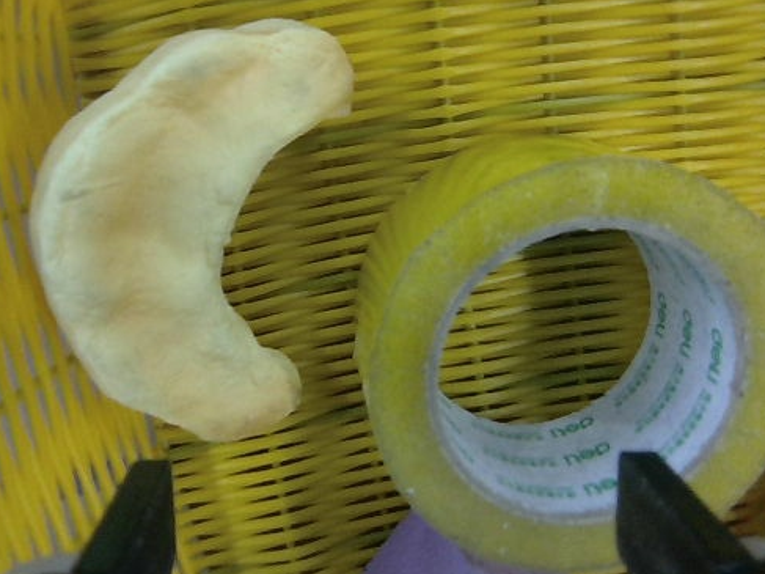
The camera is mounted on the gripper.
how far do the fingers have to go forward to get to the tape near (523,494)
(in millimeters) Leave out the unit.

35

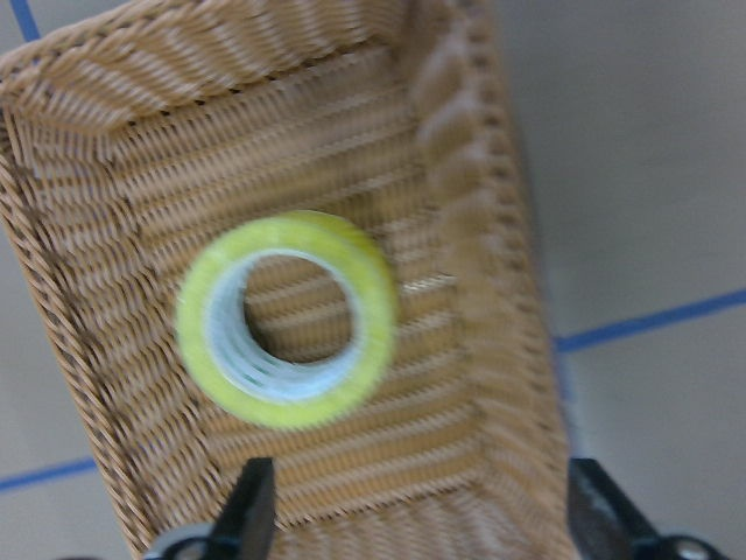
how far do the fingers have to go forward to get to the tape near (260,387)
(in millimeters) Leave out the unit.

122

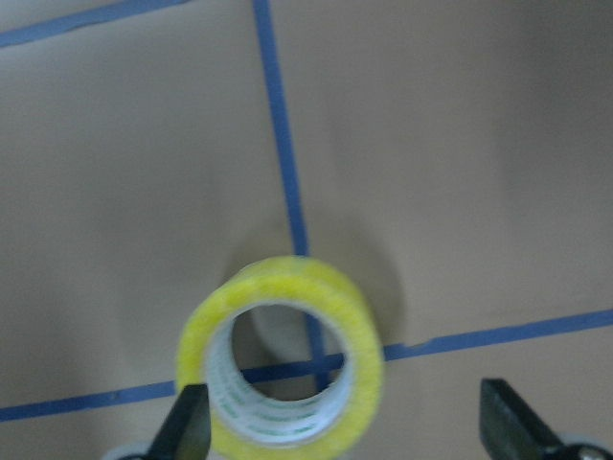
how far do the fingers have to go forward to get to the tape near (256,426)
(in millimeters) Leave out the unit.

89

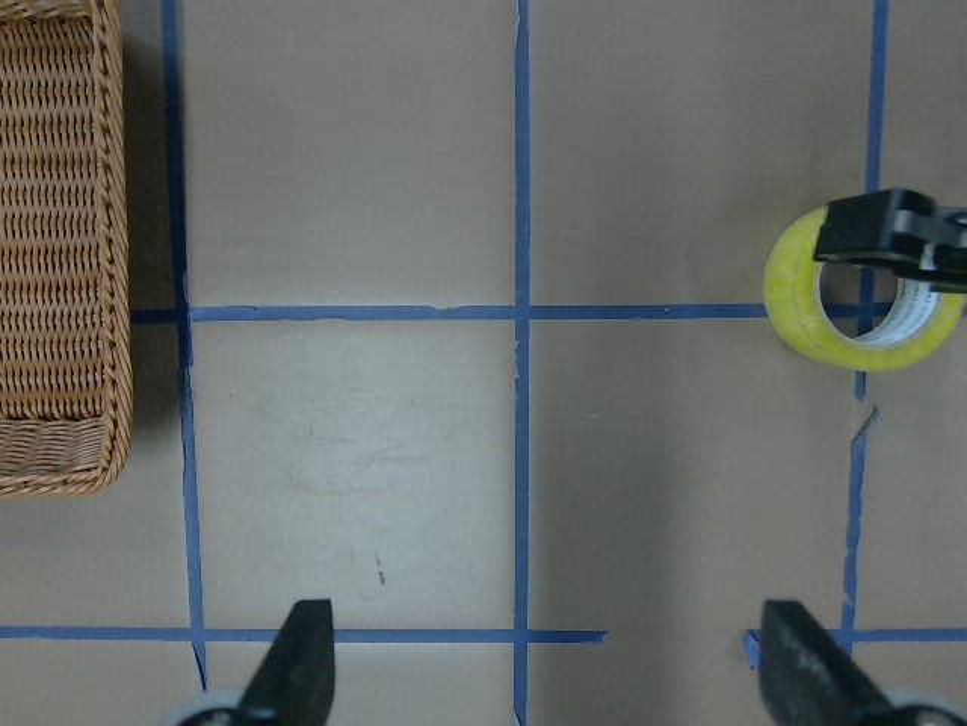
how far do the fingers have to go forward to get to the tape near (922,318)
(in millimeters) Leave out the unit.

296

